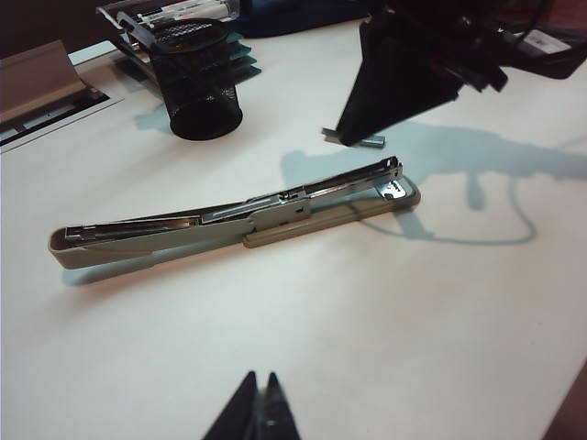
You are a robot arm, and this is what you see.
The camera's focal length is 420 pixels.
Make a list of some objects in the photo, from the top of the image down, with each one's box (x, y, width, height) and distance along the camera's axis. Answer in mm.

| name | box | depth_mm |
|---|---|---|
| black mesh pen holder | [148, 19, 94, 121] | 410 |
| beige stapler | [49, 157, 371, 112] | 367 |

